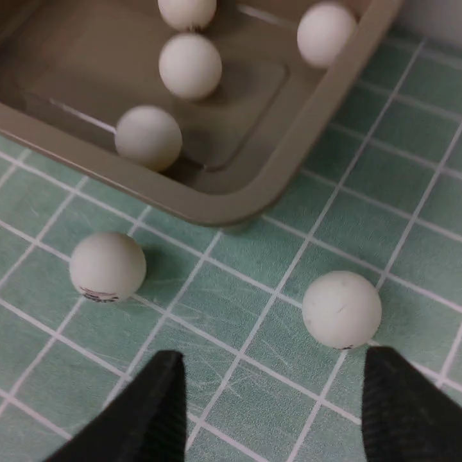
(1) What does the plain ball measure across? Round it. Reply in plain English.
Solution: roughly 4cm
